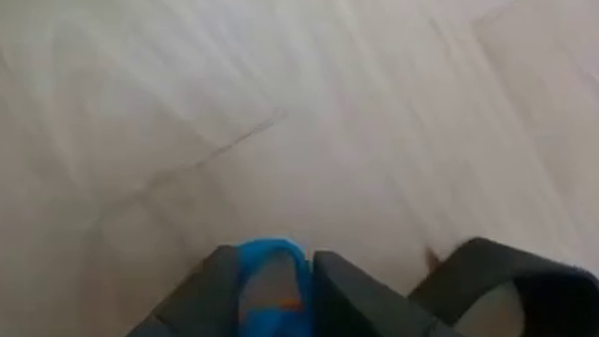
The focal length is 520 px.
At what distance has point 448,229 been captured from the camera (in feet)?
0.397

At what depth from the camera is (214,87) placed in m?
0.109

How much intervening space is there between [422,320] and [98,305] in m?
0.066

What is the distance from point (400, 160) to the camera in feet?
0.390

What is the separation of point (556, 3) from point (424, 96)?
0.127ft

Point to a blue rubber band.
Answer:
[270, 273]

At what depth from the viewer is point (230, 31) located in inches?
4.35

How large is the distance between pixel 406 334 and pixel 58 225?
72 mm

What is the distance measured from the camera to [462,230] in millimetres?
122

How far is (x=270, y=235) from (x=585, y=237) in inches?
2.91

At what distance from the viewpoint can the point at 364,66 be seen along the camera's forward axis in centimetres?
11.7

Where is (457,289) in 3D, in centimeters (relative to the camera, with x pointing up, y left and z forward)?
(-2.4, -3.1, 10.6)

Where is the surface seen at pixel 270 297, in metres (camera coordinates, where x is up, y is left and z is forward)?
(-0.028, 0.006, 0.111)

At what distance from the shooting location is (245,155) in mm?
111

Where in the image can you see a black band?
(518, 296)

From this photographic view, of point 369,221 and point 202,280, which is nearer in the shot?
point 202,280

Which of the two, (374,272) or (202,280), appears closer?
(202,280)

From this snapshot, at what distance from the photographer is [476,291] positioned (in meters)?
0.103
